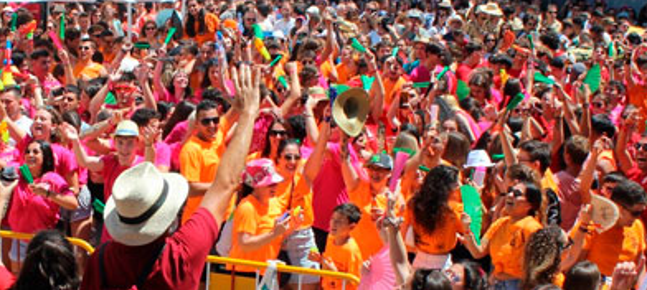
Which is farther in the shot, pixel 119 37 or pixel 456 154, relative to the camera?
pixel 119 37

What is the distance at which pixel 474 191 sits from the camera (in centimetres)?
701

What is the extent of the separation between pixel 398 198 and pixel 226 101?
2639mm

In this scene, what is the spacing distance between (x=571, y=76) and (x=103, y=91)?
17.0ft

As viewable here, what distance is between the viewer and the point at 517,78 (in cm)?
1177

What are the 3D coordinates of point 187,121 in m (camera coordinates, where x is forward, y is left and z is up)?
(8.43, 1.02, 0.18)

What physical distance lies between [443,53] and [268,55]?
213 cm

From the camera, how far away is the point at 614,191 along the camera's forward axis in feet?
21.5

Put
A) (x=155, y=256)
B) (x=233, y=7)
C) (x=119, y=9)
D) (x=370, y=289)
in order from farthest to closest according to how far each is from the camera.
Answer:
(x=119, y=9) → (x=233, y=7) → (x=370, y=289) → (x=155, y=256)

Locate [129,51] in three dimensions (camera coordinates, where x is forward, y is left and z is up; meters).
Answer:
(12.40, 2.14, 1.03)

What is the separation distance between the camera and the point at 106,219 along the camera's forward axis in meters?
3.77

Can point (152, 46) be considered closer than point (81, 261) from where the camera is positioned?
No

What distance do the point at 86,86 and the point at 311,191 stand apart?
3.53 meters

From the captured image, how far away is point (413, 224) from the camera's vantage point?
683cm

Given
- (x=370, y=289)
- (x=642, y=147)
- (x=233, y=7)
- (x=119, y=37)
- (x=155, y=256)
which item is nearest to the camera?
(x=155, y=256)

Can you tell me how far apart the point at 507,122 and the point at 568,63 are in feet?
11.0

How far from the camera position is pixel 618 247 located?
21.3 feet

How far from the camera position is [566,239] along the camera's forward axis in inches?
241

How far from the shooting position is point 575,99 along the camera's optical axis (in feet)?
35.0

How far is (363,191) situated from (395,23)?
1091 centimetres

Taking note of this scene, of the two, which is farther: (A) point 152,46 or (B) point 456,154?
(A) point 152,46

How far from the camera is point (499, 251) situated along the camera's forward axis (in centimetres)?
651

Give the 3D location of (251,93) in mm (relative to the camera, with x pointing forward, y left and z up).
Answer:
(3945, 252, 182)
